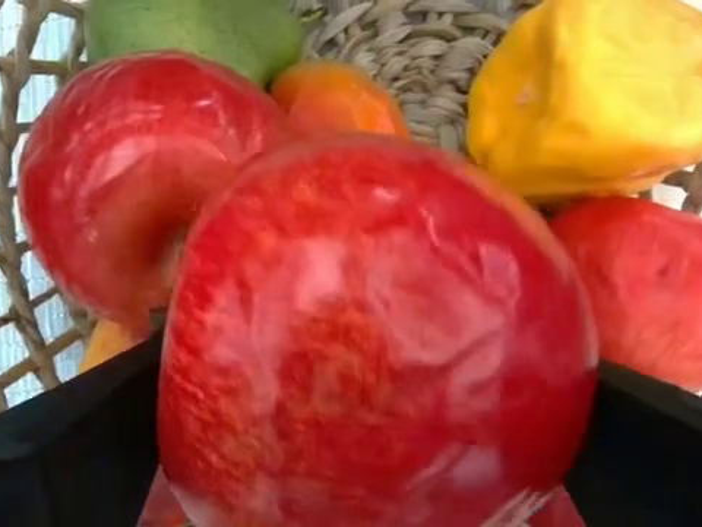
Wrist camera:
If the gripper moves 4 centimetres in the direction it points, is it still short of the yellow pepper near (598, 95), or not? Reply YES or NO. -> YES
How far are the pincers' tips from the red apple near (378, 337)? -> about 4.3 centimetres
Estimate the left/right move needed to align the gripper with the yellow pepper near (598, 95). -> 8.1 centimetres right
In the wrist camera's image, what's the vertical gap between the yellow pepper near (598, 95) and the gripper's pointing direction? -> 5.4 centimetres up
